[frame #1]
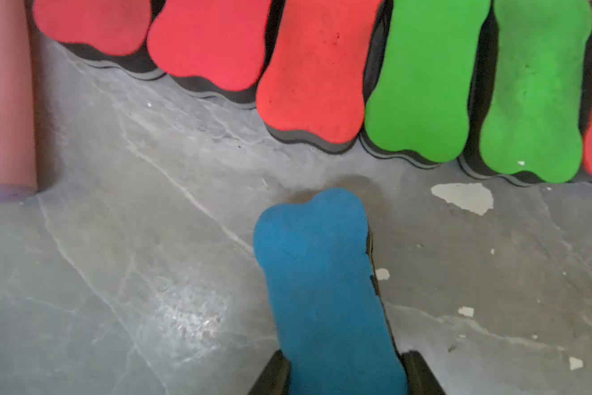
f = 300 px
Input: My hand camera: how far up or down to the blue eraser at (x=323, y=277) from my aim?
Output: Up by 2.4 cm.
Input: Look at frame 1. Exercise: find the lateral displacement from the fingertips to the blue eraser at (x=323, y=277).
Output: Left by 0.7 cm.
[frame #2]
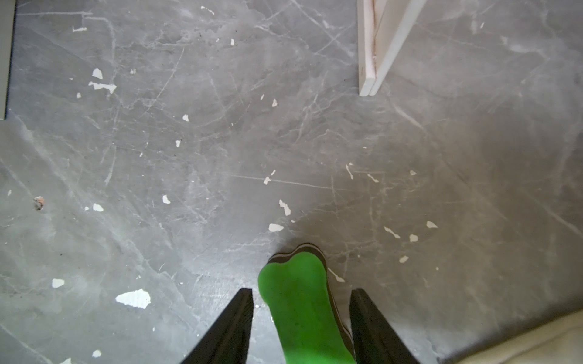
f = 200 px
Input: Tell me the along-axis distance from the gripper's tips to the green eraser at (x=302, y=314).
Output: 0.7 cm.
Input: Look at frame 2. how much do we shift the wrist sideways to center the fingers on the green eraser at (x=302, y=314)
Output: Right by 0.2 cm.
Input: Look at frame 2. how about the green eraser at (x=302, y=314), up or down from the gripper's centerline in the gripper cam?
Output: Down.
